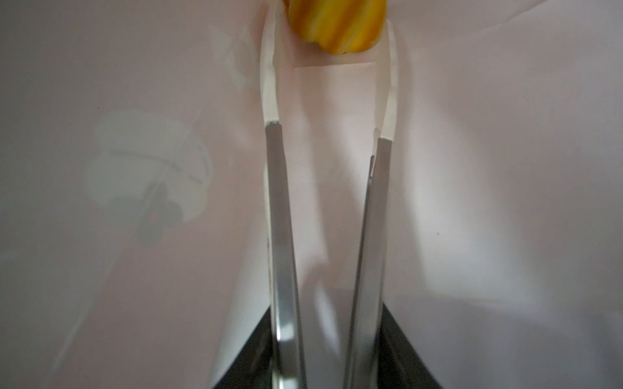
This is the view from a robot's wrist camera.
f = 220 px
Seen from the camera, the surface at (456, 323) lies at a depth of 0.12 m.
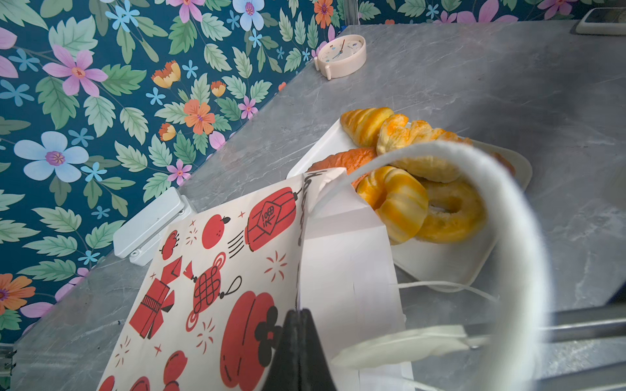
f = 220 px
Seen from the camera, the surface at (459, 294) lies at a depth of 0.25 m.
